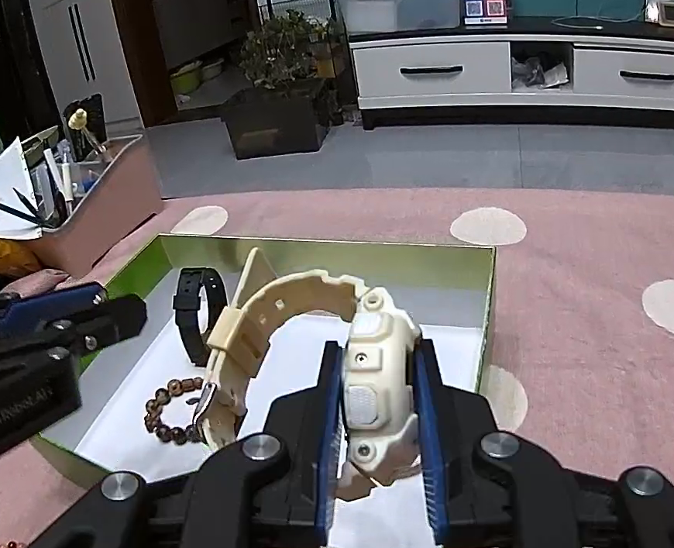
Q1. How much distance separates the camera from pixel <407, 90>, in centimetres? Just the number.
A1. 172.4

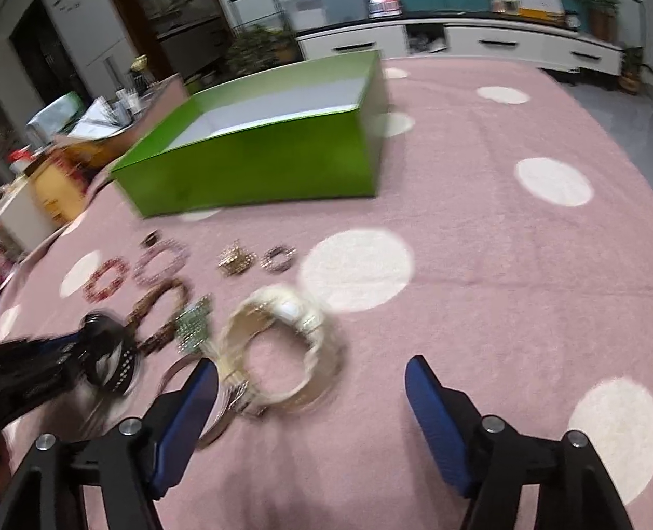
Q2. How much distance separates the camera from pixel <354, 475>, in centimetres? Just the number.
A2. 12.2

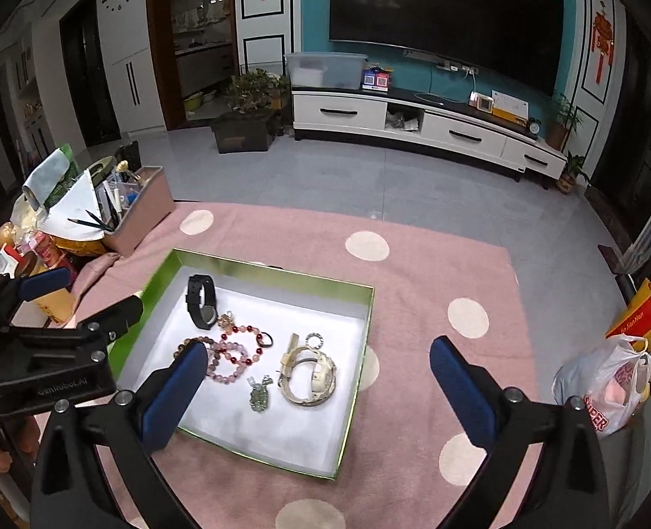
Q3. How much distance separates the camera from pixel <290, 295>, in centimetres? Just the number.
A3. 33.9

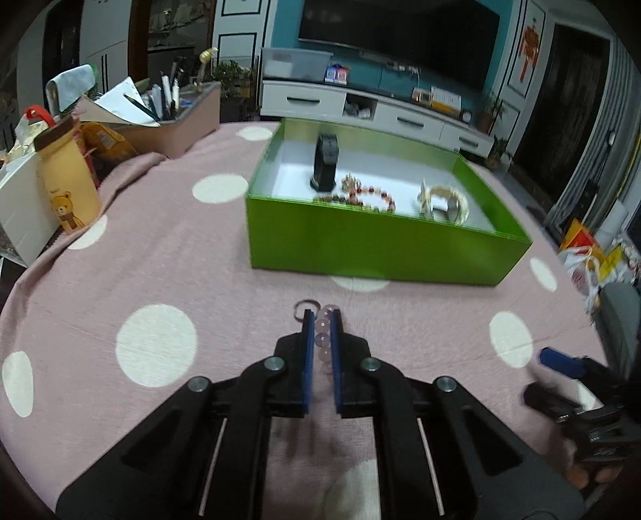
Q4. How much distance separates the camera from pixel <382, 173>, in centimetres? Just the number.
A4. 35.7

